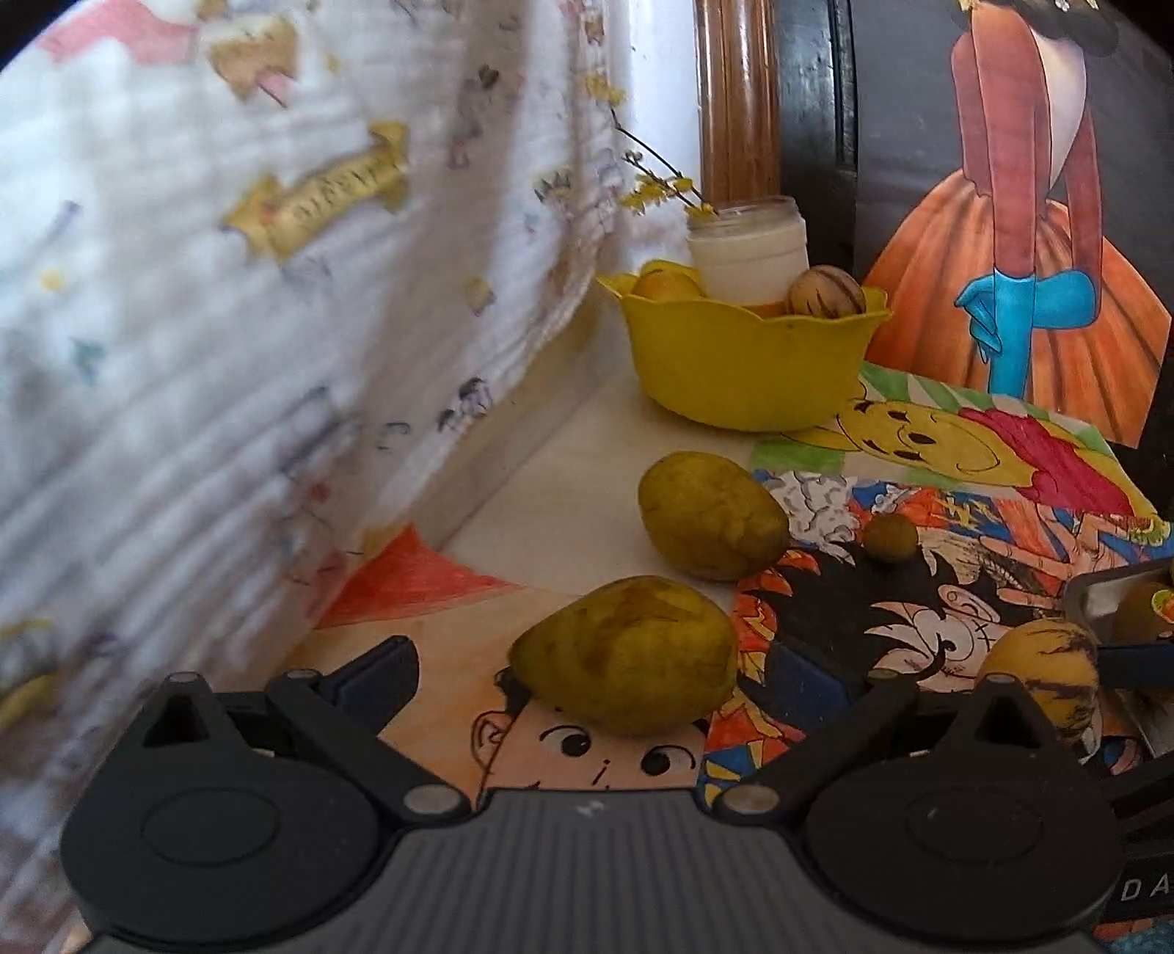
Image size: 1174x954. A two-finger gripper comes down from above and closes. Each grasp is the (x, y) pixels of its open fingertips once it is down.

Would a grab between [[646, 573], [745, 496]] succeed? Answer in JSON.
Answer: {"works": true}

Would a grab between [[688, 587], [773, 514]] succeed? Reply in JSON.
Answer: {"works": true}

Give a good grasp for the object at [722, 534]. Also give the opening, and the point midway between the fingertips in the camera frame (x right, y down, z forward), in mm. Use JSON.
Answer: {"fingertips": [[623, 518], [799, 541]], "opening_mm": 80, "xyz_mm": [53, 9, 238]}

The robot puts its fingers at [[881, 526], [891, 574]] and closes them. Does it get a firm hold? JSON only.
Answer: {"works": true}

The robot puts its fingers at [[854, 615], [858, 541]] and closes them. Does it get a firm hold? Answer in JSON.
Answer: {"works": false, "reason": "finger_hits_object"}

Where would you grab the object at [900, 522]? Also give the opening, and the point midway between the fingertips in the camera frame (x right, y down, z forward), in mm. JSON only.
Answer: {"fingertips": [[851, 529], [922, 568]], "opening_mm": 44, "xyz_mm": [148, 20, 244]}

